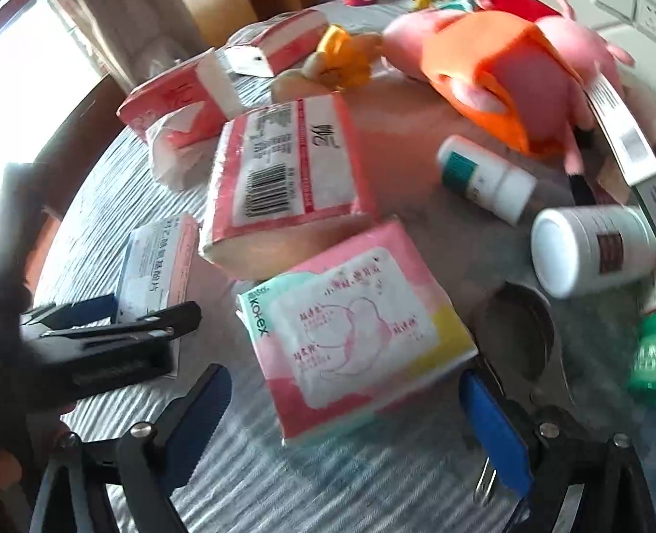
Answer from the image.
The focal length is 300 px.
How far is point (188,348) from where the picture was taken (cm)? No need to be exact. 17
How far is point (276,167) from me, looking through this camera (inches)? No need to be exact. 6
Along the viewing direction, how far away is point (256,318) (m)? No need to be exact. 0.12
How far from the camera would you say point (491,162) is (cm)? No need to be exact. 14
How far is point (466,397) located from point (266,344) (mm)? 80
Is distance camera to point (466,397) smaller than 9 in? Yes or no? Yes
